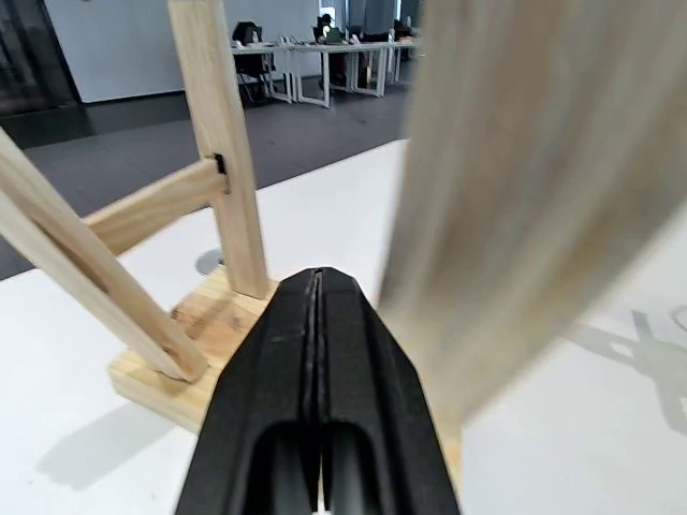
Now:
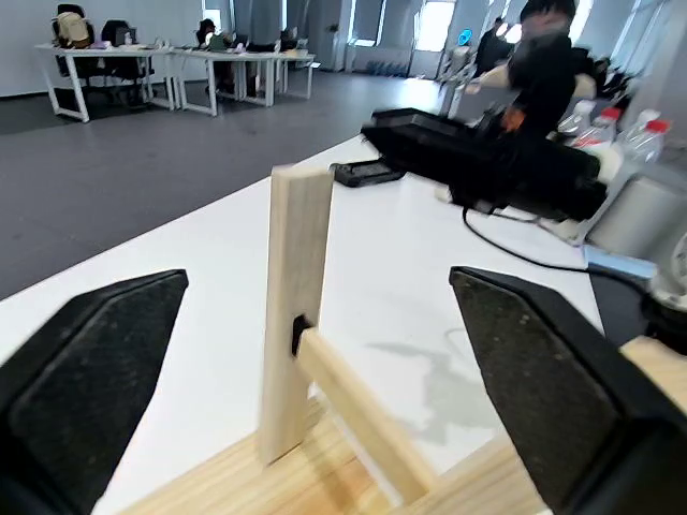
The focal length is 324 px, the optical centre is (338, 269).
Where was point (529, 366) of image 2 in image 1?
on the gripper
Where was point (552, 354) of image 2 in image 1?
on the gripper
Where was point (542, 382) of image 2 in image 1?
on the gripper
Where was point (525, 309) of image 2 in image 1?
on the gripper
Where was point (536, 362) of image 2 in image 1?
on the gripper
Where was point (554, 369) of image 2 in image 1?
on the gripper
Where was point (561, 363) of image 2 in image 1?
on the gripper
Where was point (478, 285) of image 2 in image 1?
on the gripper
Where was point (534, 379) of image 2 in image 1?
on the gripper
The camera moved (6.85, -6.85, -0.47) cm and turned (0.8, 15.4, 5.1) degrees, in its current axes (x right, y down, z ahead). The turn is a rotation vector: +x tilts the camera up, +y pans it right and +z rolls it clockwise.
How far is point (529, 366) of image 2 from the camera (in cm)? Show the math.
Match in image 1: it moves with the camera, so can't triangulate
Depth by eye ≈ 6.9 cm
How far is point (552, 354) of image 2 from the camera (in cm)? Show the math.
Match in image 1: it moves with the camera, so can't triangulate
Depth by eye ≈ 6.3 cm
